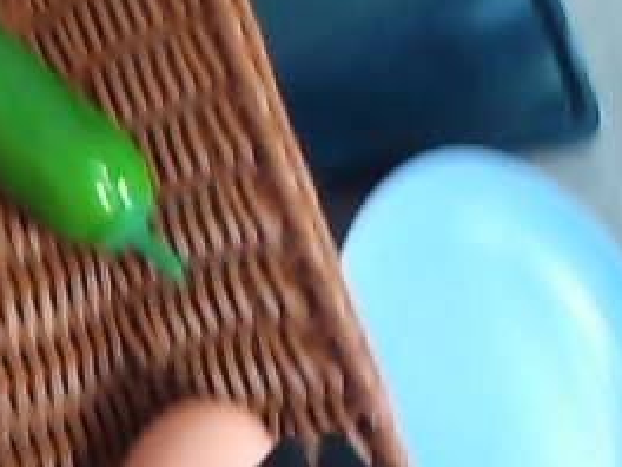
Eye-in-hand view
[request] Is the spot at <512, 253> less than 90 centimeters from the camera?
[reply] yes
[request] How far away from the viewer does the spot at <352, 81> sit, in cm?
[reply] ~40.5 centimeters
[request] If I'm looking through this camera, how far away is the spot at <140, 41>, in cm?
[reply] ~29.8 centimeters
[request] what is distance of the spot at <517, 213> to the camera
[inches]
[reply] ~17.3 inches
